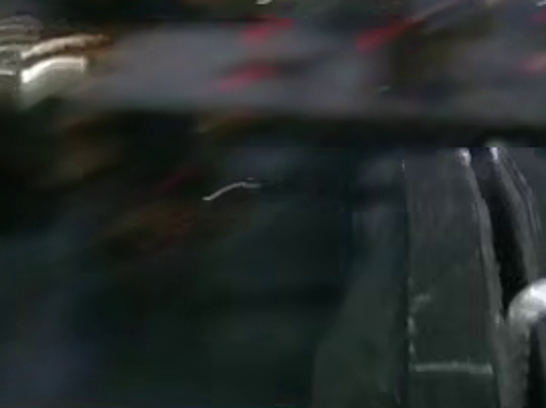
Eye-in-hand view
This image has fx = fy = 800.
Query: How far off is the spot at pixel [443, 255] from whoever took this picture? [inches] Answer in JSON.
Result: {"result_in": 2.7}
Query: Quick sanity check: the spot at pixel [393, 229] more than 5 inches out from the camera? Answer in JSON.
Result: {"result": false}
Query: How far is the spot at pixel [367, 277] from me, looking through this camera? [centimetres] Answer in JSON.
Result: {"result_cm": 7.2}
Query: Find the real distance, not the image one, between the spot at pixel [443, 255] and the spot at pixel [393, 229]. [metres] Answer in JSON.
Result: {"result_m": 0.010}
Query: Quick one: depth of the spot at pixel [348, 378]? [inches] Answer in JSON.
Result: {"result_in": 2.6}
